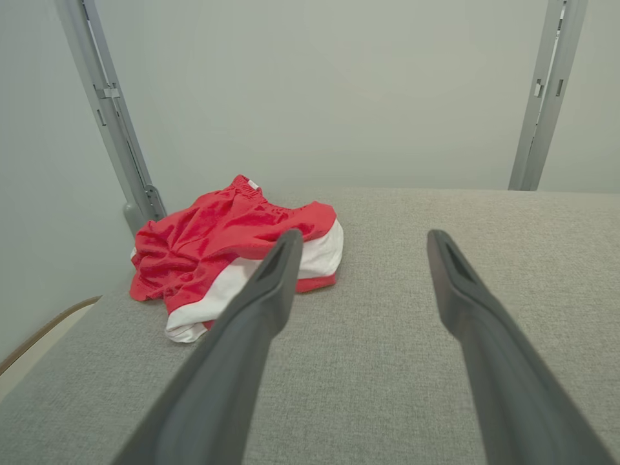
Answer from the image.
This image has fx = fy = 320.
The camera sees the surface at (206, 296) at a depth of 28 cm.
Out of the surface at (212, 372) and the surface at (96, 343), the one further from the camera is the surface at (96, 343).
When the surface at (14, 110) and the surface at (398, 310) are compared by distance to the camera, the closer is the surface at (398, 310).
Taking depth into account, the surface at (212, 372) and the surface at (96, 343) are 29 cm apart.
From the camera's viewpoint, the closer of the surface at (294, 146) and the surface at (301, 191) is the surface at (301, 191).
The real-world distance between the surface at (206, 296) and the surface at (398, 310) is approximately 16 cm.
